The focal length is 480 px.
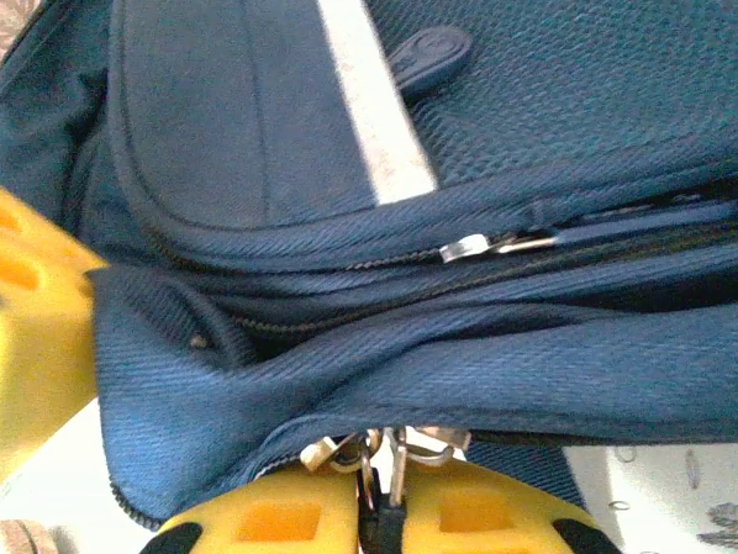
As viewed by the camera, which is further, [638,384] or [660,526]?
[660,526]

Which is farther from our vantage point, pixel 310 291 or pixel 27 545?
pixel 27 545

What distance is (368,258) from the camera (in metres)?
0.081

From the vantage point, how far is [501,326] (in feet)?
0.213

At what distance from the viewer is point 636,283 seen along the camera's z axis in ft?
0.214

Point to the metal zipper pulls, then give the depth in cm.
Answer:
(401,446), 7.3 cm

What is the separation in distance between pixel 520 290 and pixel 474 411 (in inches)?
0.72

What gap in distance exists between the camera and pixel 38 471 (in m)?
0.266

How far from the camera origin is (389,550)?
6.3cm

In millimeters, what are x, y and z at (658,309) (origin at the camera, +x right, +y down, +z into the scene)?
(40, 4, 66)

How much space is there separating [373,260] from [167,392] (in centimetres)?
3.8

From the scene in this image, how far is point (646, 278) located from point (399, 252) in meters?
0.036

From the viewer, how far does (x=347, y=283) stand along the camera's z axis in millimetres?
80

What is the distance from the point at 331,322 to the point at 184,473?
1.28 inches

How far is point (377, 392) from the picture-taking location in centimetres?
6.3

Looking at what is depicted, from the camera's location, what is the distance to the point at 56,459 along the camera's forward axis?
0.853 feet

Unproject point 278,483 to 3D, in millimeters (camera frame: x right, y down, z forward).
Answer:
(-14, 32, 73)
